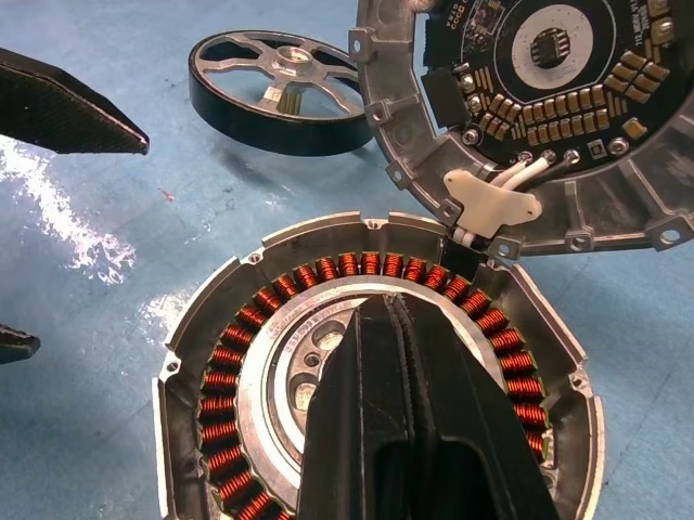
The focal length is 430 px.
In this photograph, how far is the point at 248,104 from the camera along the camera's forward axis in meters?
0.170

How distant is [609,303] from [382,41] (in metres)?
0.118

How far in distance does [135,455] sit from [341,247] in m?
0.083

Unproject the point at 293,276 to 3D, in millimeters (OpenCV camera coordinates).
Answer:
(-14, 5, 126)

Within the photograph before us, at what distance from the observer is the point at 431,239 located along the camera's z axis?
0.126m

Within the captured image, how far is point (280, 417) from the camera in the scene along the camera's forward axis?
0.099 metres

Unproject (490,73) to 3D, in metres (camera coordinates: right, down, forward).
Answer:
(0.036, -0.046, 0.104)

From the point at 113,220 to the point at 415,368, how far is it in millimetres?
154

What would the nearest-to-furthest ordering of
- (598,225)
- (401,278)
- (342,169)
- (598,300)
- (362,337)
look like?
(362,337) → (598,225) → (401,278) → (598,300) → (342,169)

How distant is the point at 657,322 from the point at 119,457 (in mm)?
177

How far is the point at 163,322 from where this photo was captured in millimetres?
146

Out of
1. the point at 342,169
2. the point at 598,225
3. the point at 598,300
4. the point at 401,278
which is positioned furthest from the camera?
the point at 342,169

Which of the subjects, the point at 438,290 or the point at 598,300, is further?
the point at 598,300

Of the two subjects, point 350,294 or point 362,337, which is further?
point 350,294

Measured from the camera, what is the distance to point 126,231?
0.563 ft

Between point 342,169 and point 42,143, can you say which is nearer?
point 42,143

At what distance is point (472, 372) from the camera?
2.74 inches

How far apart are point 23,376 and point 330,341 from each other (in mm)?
102

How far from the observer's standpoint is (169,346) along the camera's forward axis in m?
0.103

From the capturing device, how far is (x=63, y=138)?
0.137m

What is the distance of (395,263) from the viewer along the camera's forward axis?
0.409 ft

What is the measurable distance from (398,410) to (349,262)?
0.067 meters

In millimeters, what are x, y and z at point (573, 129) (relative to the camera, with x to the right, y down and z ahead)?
(54, -31, 99)
